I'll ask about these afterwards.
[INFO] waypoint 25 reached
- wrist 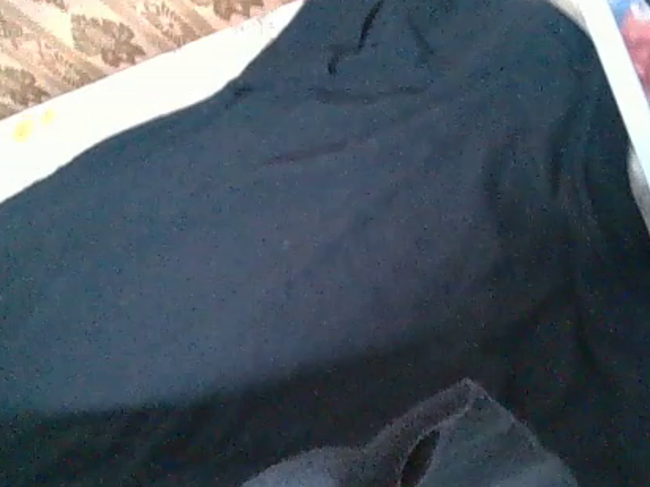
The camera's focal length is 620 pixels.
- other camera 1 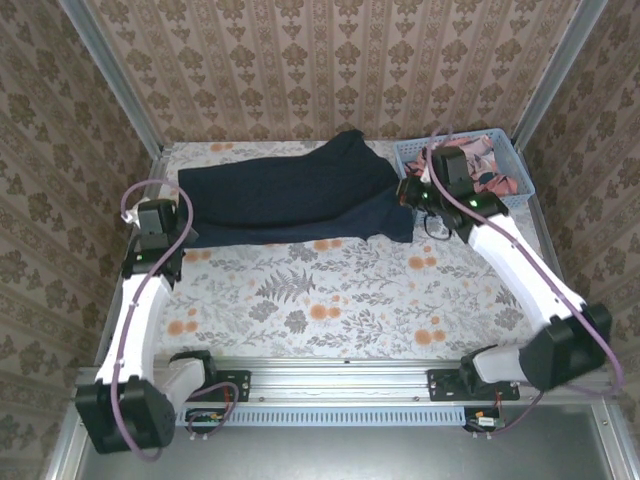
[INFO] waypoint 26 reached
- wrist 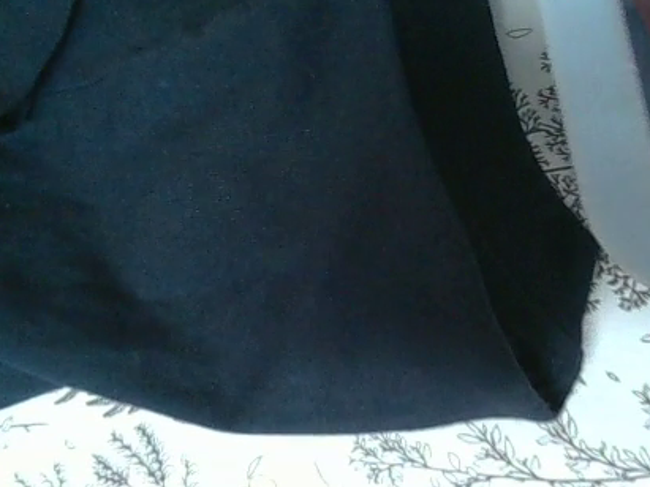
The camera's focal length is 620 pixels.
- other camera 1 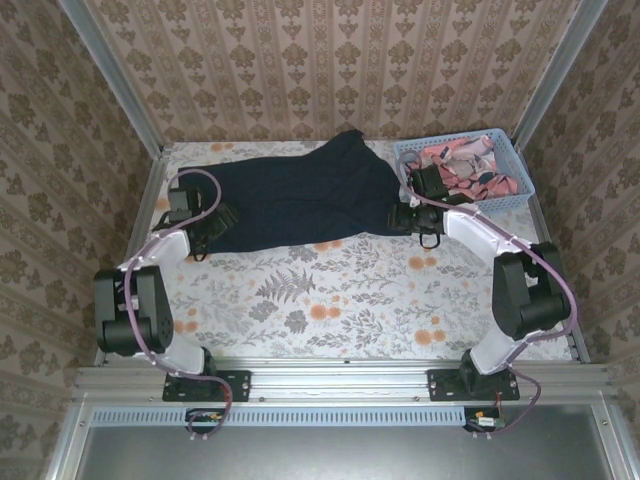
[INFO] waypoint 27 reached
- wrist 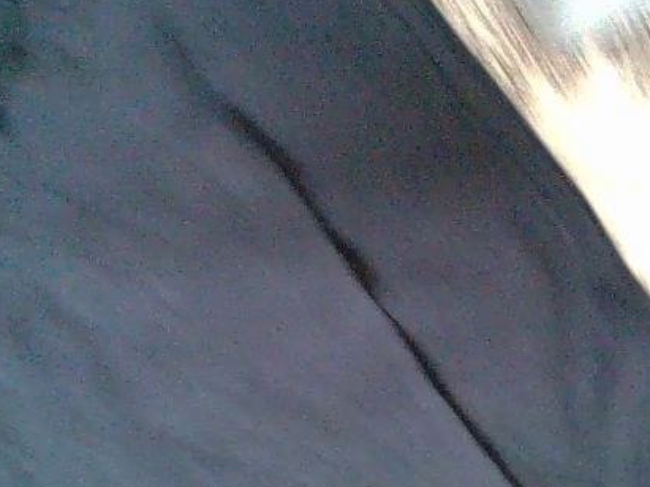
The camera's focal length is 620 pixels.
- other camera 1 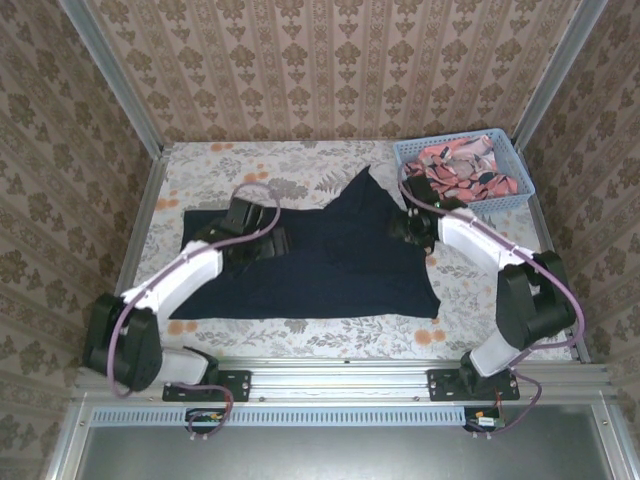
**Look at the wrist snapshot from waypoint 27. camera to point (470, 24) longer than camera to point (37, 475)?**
no

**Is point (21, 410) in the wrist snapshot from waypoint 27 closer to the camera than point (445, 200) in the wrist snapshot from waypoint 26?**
no

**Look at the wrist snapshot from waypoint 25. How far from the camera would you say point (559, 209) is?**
34.1 centimetres

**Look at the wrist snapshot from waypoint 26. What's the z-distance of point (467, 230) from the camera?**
16.7 centimetres

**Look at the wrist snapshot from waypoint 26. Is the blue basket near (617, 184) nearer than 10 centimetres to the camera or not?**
yes

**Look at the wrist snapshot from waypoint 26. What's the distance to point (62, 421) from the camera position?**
20.4 centimetres

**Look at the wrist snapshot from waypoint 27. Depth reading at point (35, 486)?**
20.6 centimetres

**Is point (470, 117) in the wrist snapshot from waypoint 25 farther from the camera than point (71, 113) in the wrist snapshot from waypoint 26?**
yes

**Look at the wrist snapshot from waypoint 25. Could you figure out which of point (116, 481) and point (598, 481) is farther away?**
point (116, 481)

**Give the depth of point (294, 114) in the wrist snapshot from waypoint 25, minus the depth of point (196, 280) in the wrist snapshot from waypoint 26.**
28.8 centimetres

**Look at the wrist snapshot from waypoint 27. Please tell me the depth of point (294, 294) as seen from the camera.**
18.0 centimetres

